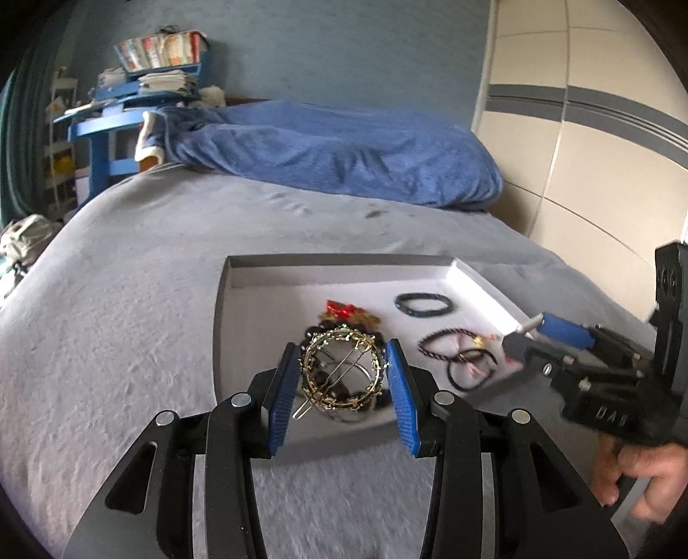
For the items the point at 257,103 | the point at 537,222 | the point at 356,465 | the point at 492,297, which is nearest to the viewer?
the point at 356,465

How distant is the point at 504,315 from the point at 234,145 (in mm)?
870

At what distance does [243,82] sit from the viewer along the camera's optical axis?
1.160 meters

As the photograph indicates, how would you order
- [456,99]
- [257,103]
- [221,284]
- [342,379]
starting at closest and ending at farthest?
1. [342,379]
2. [221,284]
3. [257,103]
4. [456,99]

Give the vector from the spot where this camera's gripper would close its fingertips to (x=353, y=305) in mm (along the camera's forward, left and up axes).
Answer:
(136, -10, 14)

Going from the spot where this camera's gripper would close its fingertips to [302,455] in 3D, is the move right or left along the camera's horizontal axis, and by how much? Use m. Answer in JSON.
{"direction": "left", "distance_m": 0.024}

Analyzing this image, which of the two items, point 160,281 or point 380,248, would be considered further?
point 380,248

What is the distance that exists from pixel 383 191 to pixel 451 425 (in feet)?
2.859

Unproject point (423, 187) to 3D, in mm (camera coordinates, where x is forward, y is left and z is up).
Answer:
(866, -281, 341)

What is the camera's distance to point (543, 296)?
0.387 meters

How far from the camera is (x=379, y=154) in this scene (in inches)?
35.02

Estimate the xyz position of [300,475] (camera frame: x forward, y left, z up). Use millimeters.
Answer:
(117, 24, -106)

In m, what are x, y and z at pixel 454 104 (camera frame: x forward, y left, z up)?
(1.500, -0.814, 1.322)

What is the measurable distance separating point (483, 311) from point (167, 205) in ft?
1.899

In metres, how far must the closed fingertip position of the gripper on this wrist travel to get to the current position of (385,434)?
0.069

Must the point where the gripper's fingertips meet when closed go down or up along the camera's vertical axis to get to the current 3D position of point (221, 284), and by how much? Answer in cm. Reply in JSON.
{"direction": "up", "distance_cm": 3.4}

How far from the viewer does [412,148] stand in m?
0.899

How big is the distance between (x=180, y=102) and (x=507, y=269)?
4.457ft

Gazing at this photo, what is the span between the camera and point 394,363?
0.102 m

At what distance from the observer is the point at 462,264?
0.331m

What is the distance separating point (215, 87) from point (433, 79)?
142.5cm

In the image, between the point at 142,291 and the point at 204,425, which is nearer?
the point at 204,425

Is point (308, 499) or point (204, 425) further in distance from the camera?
point (308, 499)

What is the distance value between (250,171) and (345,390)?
79.5 cm

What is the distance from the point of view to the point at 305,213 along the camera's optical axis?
50.0 cm

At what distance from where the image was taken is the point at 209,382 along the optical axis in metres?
0.157

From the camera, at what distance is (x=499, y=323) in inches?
10.70
